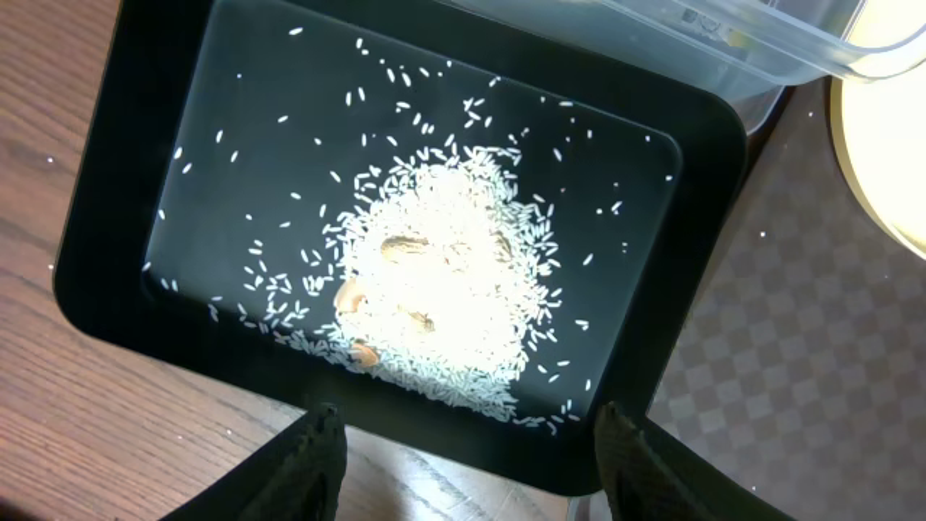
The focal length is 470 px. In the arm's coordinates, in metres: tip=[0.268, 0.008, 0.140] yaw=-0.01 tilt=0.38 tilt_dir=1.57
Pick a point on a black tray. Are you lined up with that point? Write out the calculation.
Black tray: pixel (117, 306)
Where the gripper would land: (465, 306)
Gap right in the image ≈ -0.172 m
Gap up in the image ≈ -0.001 m
Image right, in the arm's axes = (cos(yaw), sin(yaw)) = (cos(-0.01), sin(-0.01)) = (1.000, -0.010)
Image up, in the arm's axes = (-sin(yaw), cos(yaw)) = (0.010, 1.000)
Move = gap right × image right + gap up × image up = -0.172 × (1.000, -0.010) + (-0.001) × (0.010, 1.000) = (-0.172, 0.001) m
New position = tip + move = (0.268, 0.008) + (-0.172, 0.001) = (0.096, 0.009) m
Length of the move = √((-0.172)² + 0.001²) = 0.172 m
Lined up (within 0.02 m)? 0.172 ≥ 0.02, so no
